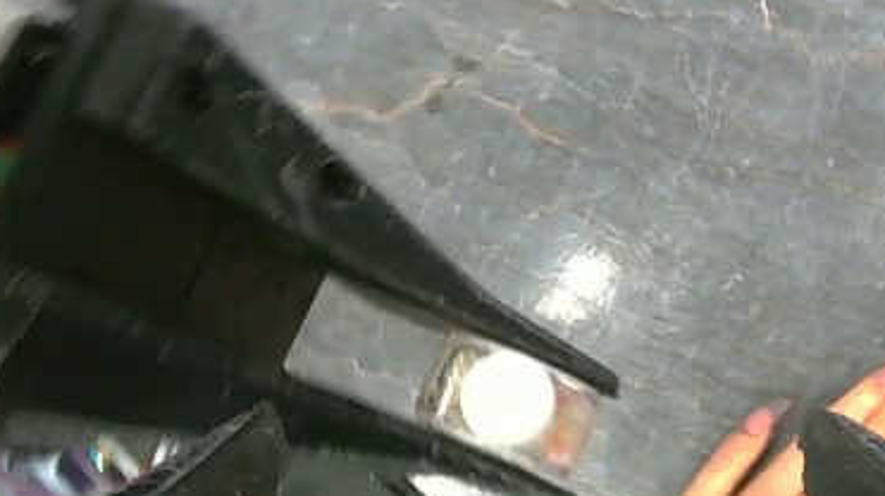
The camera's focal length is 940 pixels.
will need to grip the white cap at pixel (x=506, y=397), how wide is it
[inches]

0.8 inches.

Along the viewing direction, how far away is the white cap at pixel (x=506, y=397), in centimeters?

18.4 centimeters.

